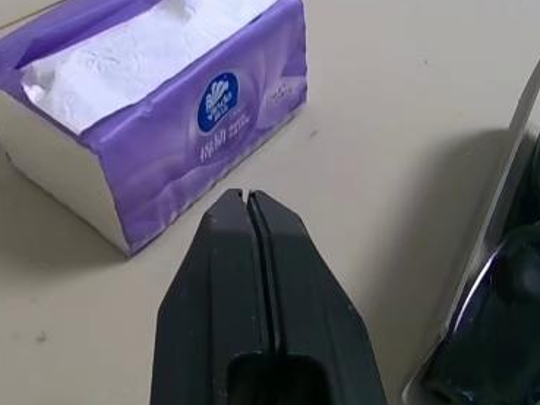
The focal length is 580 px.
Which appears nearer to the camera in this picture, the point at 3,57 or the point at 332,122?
the point at 3,57

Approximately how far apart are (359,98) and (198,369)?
0.771 feet

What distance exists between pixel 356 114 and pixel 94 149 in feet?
0.469

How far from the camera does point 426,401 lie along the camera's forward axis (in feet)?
0.627

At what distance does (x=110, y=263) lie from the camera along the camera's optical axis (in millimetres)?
233

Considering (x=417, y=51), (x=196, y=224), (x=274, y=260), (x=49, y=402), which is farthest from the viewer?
(x=417, y=51)

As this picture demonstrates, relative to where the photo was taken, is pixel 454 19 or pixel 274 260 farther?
pixel 454 19

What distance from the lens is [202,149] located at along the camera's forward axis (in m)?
0.234

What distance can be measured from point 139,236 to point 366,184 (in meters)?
0.100

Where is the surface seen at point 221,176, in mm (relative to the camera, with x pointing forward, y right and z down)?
(255, -22, -12)

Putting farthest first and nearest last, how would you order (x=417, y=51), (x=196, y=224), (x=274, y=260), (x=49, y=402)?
(x=417, y=51) → (x=196, y=224) → (x=49, y=402) → (x=274, y=260)

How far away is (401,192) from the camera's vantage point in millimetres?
253

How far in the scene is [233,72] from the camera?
0.754ft

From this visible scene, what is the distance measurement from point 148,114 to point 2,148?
125 millimetres

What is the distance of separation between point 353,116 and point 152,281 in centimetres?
12.8

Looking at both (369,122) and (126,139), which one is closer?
(126,139)

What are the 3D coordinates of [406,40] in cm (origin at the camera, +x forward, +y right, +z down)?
(32.4, 7.4, -8.9)

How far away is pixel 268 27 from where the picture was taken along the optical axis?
236mm

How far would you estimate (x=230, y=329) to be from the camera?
83 millimetres

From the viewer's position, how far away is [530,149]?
0.813 ft

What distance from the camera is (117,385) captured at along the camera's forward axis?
0.198 meters

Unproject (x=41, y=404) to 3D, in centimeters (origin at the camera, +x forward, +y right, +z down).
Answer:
(19.4, -8.0, 7.1)

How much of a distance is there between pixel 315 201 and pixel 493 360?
0.097 m
